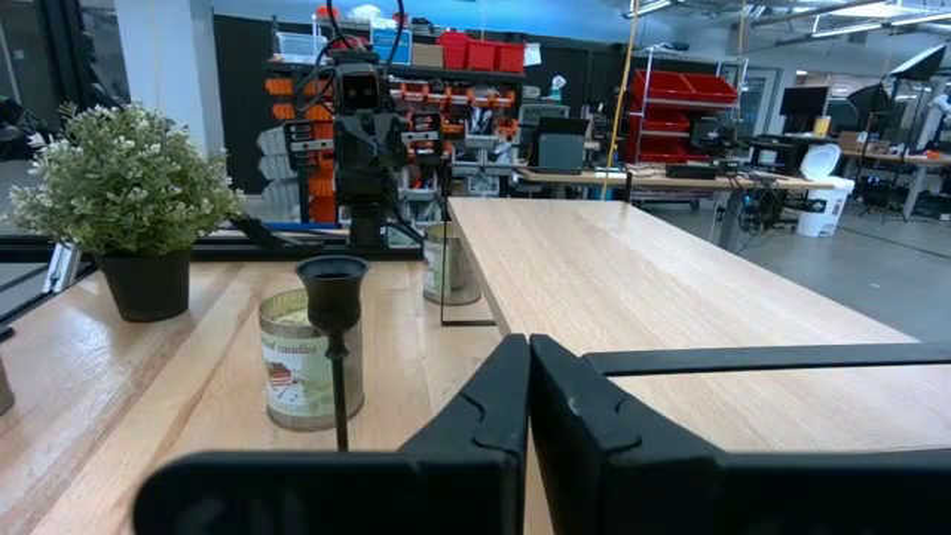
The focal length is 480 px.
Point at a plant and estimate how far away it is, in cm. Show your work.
Pixel: (134, 193)
Endpoints: (107, 253), (155, 113)
Apparent span = √((155 − 107)² + (253 − 113)²) = 148 px
Actual span ≈ 14.7 cm
Distance from the camera = focal length × actual span / apparent span = 480 × 14.7 / 148 = 47.7 cm
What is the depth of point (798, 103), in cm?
471.4
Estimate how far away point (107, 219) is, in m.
0.43
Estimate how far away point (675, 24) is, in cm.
490.6
